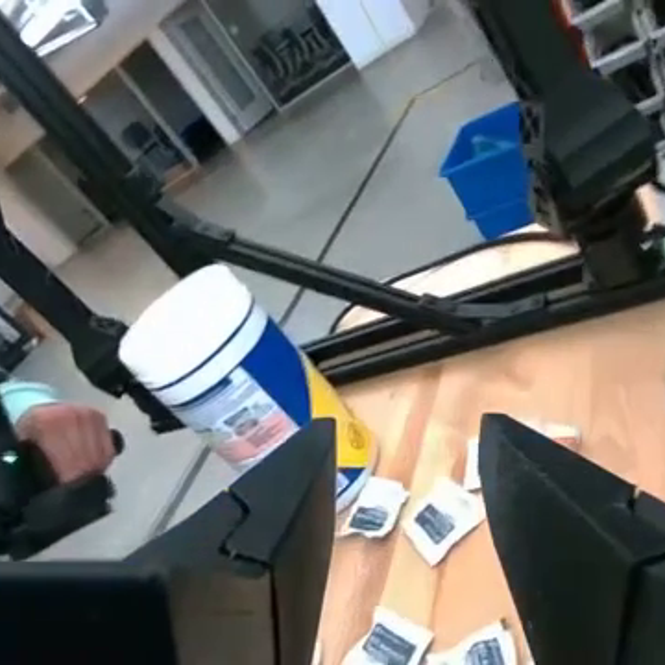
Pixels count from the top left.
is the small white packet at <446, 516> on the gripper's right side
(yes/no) yes
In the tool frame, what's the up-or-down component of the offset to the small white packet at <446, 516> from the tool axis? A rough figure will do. down: 21 cm
